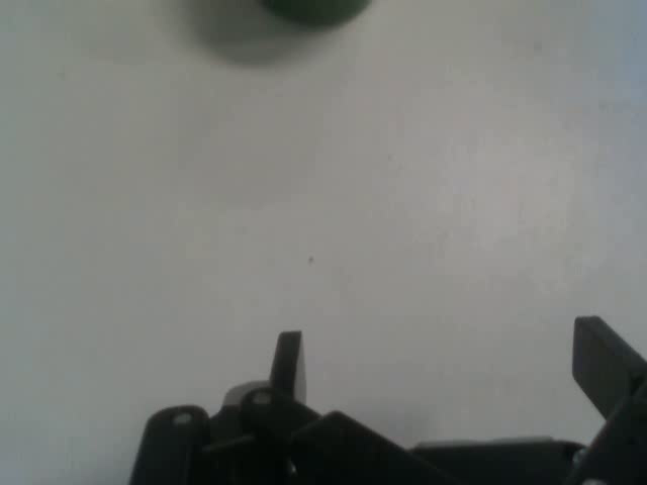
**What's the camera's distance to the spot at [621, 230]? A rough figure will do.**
about 32 cm

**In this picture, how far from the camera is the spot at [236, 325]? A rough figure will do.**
about 30 cm

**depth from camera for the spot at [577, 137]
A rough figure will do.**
about 33 cm

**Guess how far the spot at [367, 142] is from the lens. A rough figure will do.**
about 32 cm

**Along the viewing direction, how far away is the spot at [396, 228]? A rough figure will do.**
about 31 cm

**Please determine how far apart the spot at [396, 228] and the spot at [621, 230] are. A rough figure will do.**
about 12 cm

